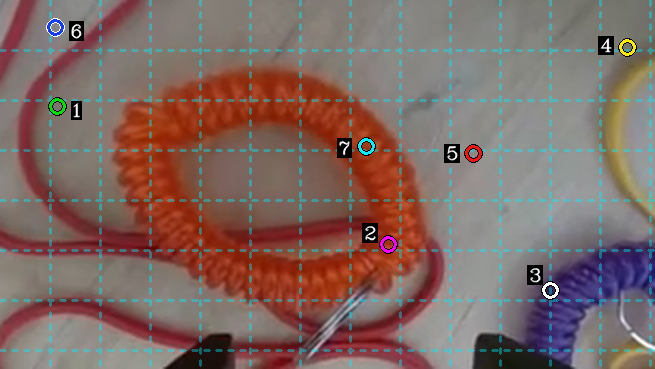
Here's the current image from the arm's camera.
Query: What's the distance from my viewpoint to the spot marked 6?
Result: 10.6 cm
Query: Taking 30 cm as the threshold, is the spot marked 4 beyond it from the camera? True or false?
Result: false
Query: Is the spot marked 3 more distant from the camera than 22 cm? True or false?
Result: false
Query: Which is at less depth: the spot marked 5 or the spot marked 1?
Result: the spot marked 1
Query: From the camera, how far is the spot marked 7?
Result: 11.9 cm
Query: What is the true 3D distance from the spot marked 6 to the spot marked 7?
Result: 5.6 cm
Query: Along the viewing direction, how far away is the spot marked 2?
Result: 12.4 cm
